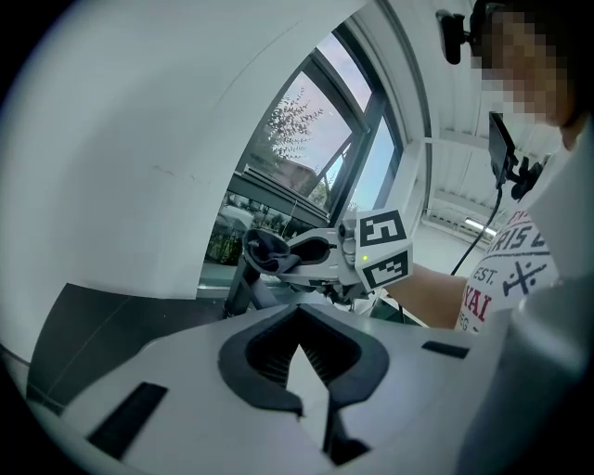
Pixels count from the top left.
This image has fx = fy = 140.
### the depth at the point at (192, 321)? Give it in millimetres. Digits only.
231

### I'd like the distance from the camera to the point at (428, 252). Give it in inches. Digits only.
122.8

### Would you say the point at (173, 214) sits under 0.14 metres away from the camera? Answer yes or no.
no

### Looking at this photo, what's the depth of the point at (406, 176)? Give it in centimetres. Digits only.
138.1

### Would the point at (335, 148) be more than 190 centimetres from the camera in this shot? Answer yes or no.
no

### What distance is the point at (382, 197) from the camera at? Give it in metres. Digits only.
1.602

